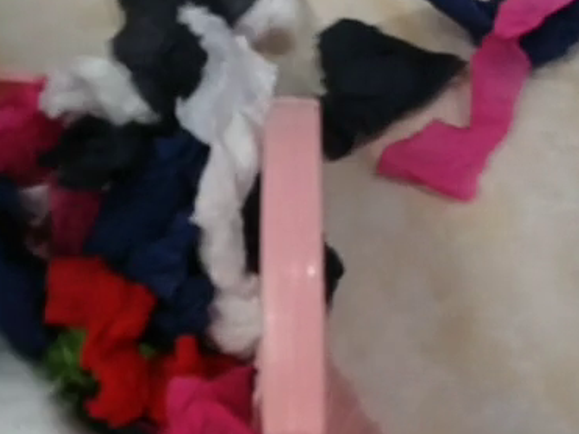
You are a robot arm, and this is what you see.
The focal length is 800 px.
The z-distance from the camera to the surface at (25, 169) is 20.8 cm.
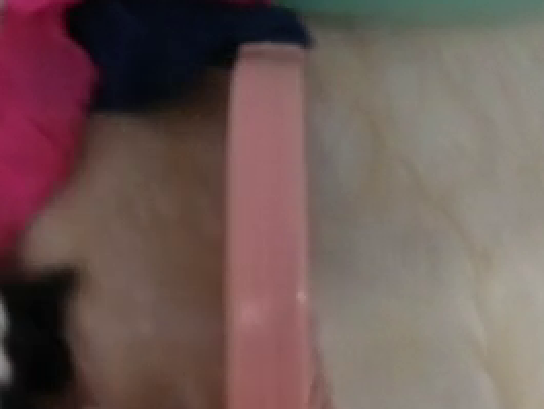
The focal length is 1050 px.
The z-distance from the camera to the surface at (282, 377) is 12.1 cm.
